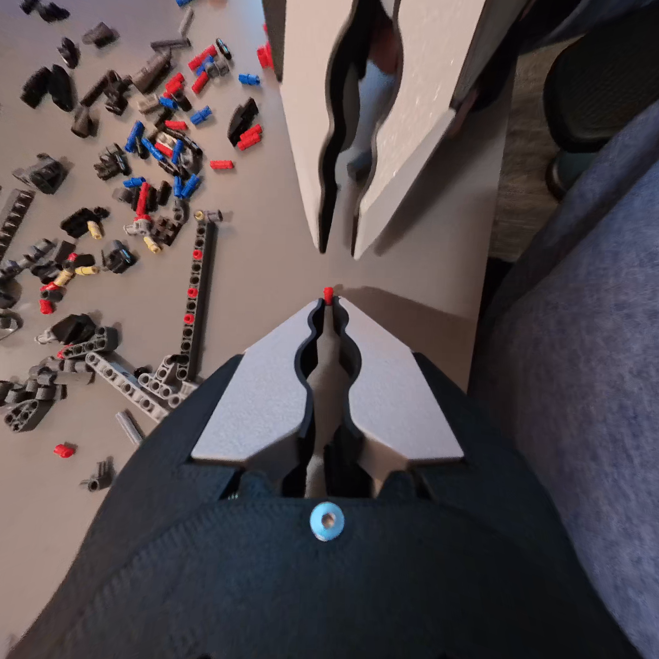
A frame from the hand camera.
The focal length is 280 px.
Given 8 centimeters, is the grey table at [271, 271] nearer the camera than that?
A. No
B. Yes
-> A
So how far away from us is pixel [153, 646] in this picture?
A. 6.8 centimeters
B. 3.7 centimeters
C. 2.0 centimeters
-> B
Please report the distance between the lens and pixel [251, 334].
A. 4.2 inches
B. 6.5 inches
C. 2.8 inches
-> B
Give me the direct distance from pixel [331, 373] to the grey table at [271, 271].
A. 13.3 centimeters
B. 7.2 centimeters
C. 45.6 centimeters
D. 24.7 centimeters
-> B
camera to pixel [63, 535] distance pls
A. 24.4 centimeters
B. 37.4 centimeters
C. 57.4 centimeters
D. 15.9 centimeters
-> D
